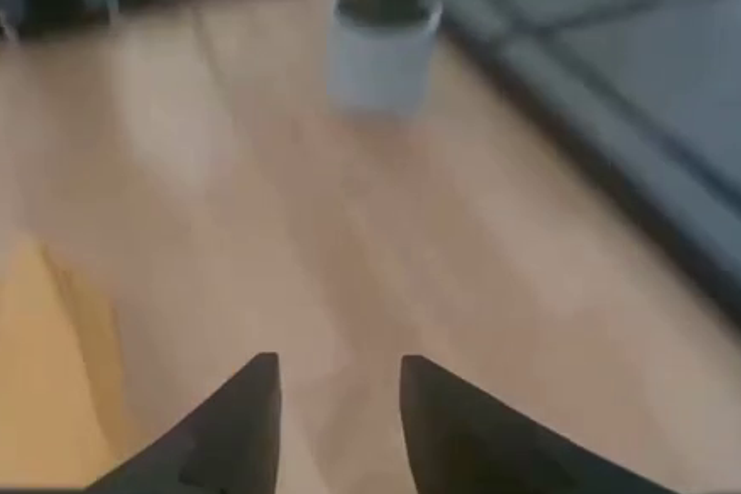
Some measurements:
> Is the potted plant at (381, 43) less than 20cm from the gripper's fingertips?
no
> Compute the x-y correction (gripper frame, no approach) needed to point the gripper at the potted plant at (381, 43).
6.0cm to the right and 10.2cm up
